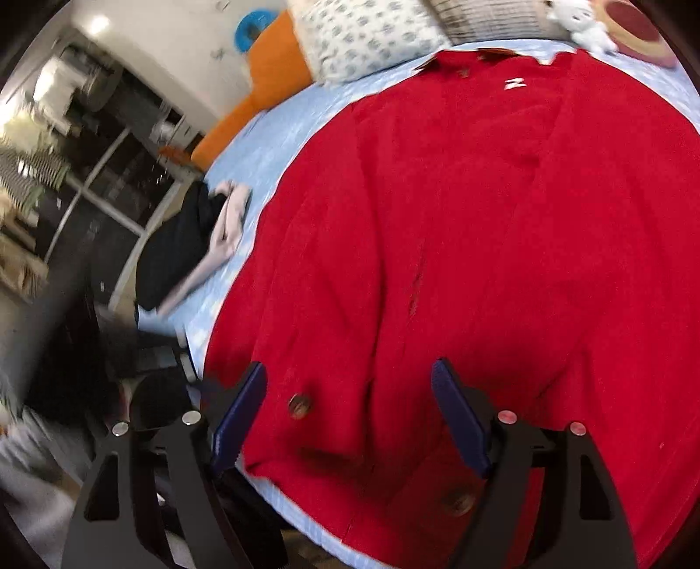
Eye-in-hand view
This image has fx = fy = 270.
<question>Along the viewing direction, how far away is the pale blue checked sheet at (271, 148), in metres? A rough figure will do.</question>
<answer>~0.65 m</answer>
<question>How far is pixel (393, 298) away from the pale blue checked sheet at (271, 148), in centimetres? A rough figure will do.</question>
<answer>~67 cm</answer>
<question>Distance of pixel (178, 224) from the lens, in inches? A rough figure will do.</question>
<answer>~18 in</answer>
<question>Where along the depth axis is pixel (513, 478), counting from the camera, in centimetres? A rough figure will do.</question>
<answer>~5 cm</answer>
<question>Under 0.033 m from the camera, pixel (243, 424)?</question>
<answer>No</answer>
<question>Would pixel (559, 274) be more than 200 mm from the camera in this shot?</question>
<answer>No</answer>
